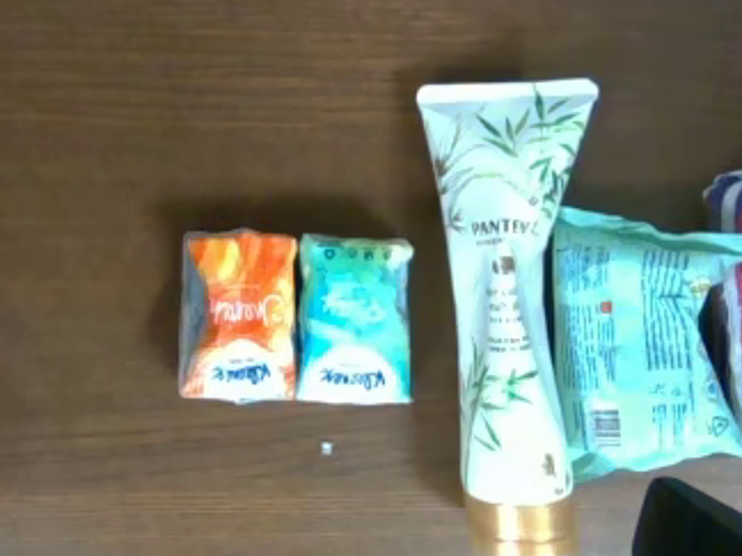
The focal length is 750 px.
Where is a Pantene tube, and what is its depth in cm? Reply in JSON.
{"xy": [504, 126], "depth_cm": 32.2}
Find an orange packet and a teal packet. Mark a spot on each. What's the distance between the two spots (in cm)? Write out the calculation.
Orange packet: at (239, 307), depth ≈ 32.7 cm
Teal packet: at (646, 410), depth ≈ 33.1 cm
Gap in the image plane ≈ 18.8 cm
Depth gap = 33.1 - 32.7 = 0.4 cm
Straight-line distance = √(gap in the image plane² + depth gap²) = √(18.8² + 0.4²) = 18.8 cm
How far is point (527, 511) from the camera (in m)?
0.316
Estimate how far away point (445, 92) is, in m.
0.335
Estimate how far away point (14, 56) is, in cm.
34.8
